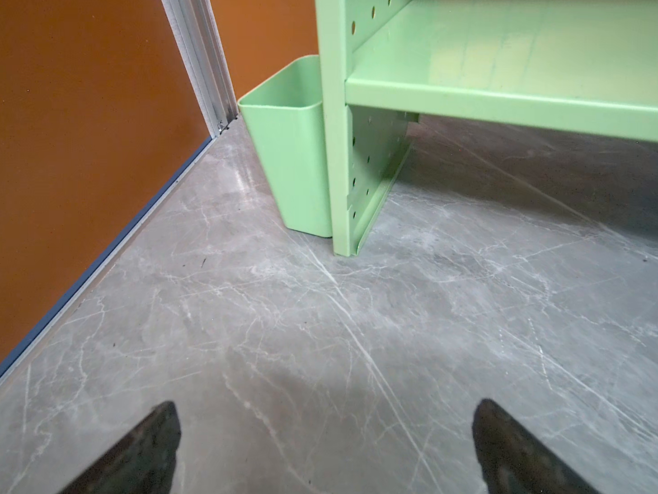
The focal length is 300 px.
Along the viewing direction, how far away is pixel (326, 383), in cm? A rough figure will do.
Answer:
18 cm.
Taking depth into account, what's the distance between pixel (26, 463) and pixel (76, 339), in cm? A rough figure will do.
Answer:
7 cm.
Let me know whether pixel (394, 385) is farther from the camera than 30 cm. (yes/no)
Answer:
No.
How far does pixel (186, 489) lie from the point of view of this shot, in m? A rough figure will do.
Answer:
0.15 m.
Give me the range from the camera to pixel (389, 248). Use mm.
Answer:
239 mm.
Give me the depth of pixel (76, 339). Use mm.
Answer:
210 mm.
